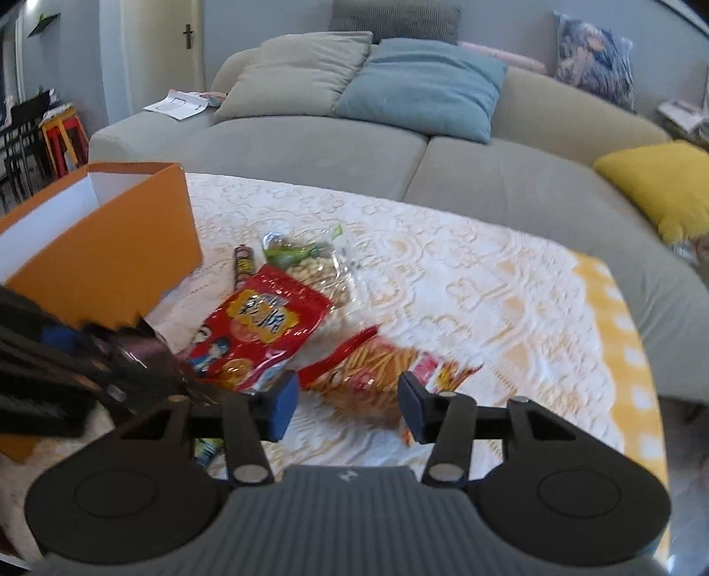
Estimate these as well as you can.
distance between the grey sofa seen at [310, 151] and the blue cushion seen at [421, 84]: 41.3 centimetres.
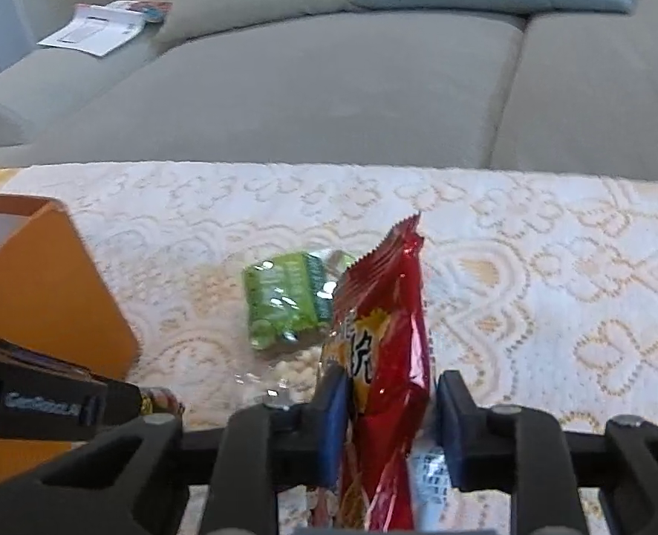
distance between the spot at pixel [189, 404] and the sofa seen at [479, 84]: 46.9 centimetres.
